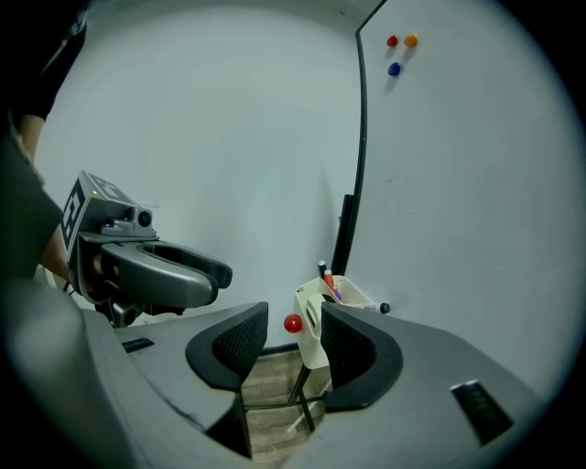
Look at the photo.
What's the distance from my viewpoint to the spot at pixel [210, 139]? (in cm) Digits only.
50.7
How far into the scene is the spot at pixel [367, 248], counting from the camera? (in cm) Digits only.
21.3
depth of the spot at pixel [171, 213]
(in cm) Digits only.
52.2
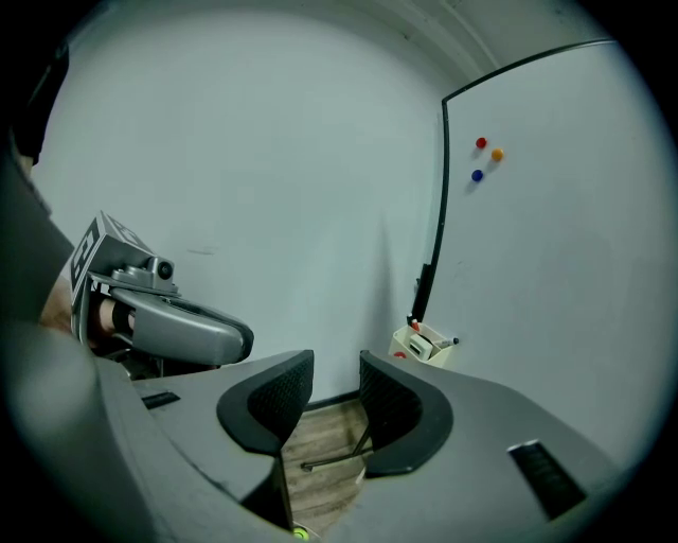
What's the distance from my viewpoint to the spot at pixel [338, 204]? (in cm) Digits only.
72.8
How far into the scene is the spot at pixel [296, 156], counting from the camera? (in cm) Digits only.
60.5
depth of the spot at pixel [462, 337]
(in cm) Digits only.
29.4
